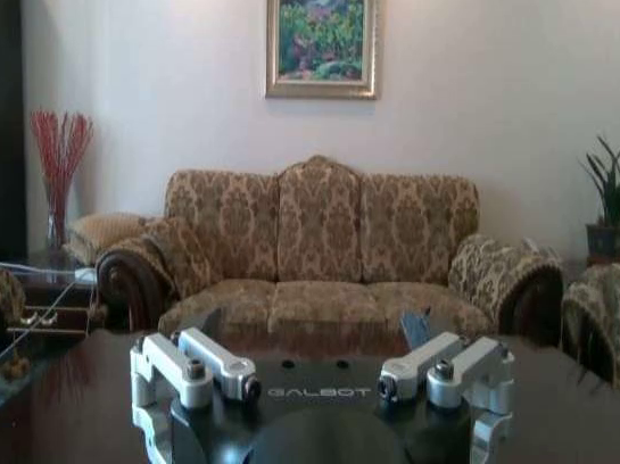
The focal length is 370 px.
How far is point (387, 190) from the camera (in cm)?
241.4
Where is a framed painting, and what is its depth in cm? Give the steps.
Position in the image: (321, 15)
Opposite edges: (268, 35), (377, 37)
Size in pixels = √((377 - 268)² + (37 - 35)²) = 109 px
Real size ≈ 78.7 cm
Depth = focal length × real size / size in pixels = 370 × 78.7 / 109 = 267.1 cm
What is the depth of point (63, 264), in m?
2.296
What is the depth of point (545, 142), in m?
2.657
